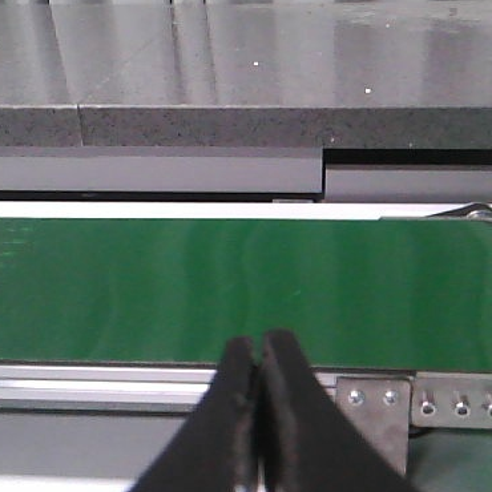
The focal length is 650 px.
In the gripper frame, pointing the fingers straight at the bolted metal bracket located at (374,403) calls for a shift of 5.0 cm right and 11.6 cm down.
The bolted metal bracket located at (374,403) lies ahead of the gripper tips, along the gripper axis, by 14.8 cm.
